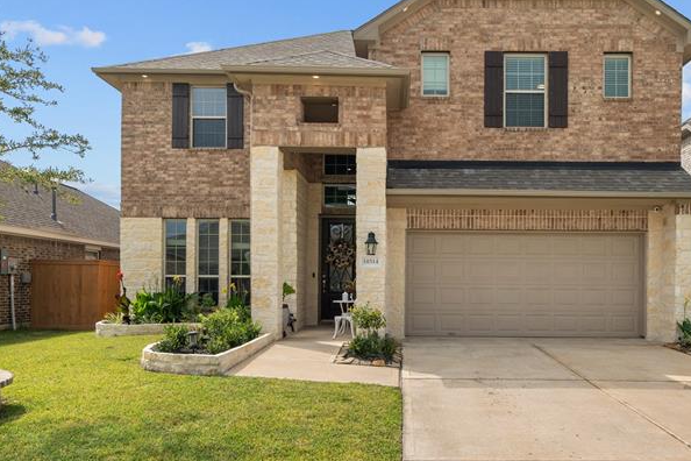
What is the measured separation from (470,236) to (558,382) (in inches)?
191

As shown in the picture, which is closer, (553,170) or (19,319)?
(553,170)

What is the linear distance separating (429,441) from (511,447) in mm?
711

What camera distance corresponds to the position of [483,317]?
425 inches

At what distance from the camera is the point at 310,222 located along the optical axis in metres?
12.5

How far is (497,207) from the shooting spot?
10713 millimetres

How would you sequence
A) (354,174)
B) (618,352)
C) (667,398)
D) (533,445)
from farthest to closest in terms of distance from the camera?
(354,174) > (618,352) > (667,398) > (533,445)

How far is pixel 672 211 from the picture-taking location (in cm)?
991

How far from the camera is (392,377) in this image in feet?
22.6

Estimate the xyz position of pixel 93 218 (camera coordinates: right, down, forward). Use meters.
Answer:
(-9.45, -0.36, 21.20)

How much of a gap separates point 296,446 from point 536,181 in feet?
26.5

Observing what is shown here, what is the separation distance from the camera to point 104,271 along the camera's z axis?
13946 mm

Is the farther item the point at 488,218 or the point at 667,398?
the point at 488,218

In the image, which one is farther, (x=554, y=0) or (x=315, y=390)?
(x=554, y=0)

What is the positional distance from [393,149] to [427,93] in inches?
57.6

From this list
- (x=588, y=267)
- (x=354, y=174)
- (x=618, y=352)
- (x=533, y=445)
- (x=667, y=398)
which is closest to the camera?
(x=533, y=445)

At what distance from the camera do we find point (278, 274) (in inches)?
387

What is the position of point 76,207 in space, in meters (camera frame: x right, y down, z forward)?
(-9.87, -0.74, 20.81)

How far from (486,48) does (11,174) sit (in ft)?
30.6

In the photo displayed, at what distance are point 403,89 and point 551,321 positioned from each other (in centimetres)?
573

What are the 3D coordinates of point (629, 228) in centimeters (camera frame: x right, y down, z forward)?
(603, -4, 1040)

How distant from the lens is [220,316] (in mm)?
8459

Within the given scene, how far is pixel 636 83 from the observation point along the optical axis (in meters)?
11.2
